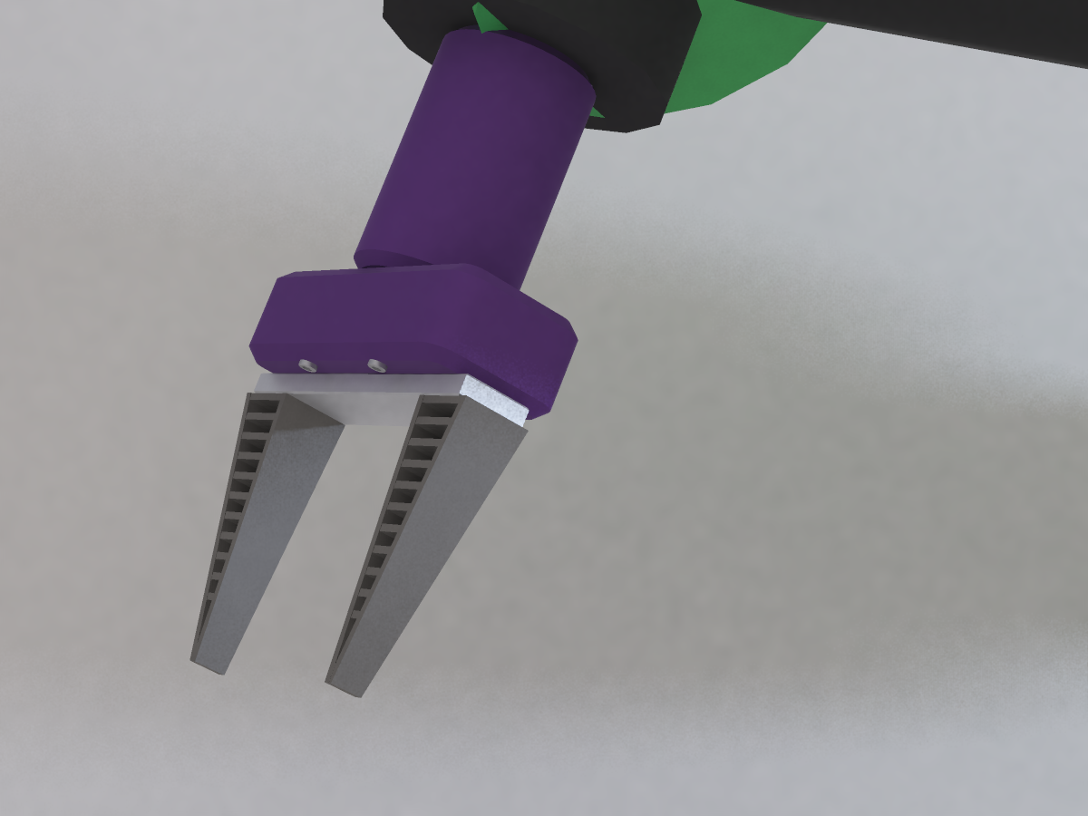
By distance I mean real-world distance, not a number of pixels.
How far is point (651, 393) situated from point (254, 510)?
0.211m

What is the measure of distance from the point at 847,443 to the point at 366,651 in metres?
0.269

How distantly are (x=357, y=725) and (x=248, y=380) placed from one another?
5.32 inches

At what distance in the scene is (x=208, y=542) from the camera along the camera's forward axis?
0.964 m

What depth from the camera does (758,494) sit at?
971 mm

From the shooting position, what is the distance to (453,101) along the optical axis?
31.61 inches

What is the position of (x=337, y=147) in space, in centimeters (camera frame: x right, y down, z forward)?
(-7.0, -8.8, 106.1)

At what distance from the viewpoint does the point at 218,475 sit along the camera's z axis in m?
0.980

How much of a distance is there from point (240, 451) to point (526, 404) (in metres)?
0.099

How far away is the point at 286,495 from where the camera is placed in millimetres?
824

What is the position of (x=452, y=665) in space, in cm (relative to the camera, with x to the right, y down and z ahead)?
(-2.7, 7.7, 93.6)

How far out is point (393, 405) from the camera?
0.792 m

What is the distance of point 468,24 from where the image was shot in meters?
0.816

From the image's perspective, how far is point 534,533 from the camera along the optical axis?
37.95 inches

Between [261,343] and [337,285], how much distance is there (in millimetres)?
32

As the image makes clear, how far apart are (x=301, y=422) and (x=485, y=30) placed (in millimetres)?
114

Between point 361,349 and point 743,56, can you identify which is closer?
point 361,349

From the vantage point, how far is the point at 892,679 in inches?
36.59

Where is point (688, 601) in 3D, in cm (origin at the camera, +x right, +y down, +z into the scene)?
(4.4, 5.9, 94.8)

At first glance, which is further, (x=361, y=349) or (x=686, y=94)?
(x=686, y=94)
